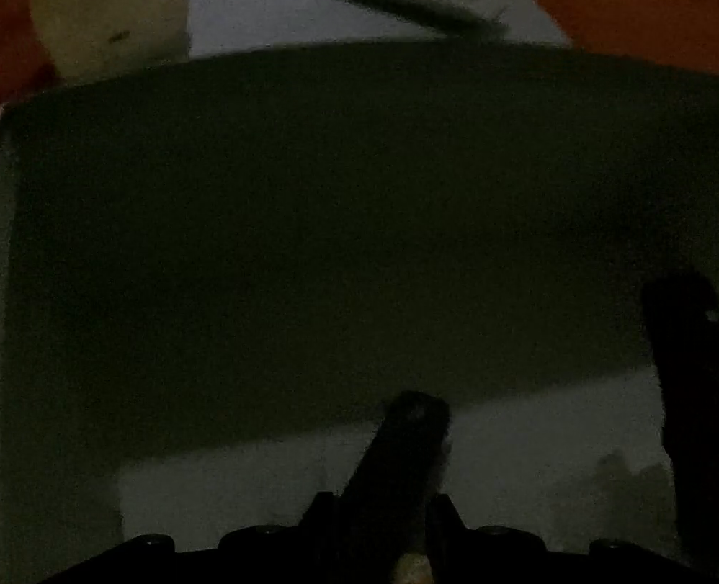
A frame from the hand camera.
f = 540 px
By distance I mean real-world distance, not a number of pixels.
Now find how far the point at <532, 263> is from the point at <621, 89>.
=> 4.6 in
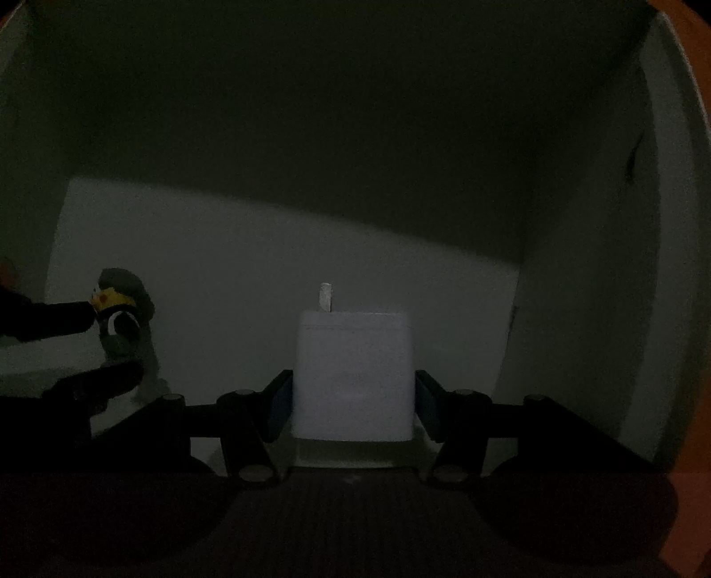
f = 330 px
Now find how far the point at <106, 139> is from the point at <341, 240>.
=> 8.4 in
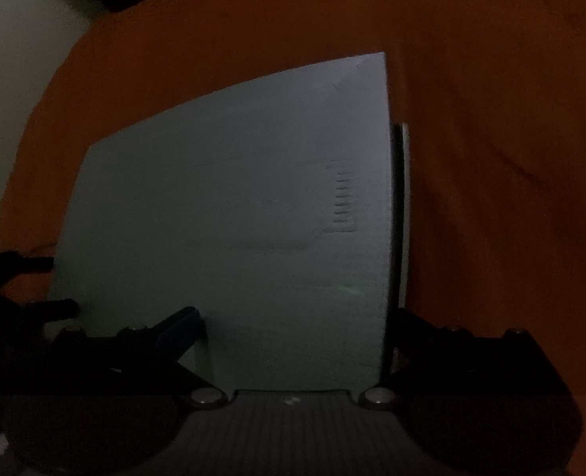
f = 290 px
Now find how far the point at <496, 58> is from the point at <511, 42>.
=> 2.4 in
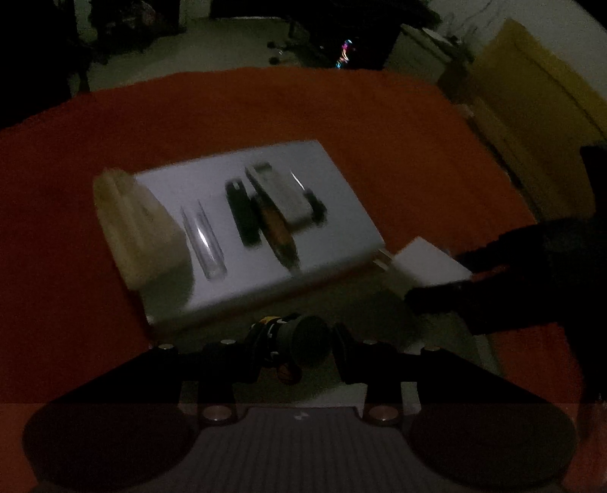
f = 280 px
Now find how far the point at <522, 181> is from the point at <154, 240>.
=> 41.6 in
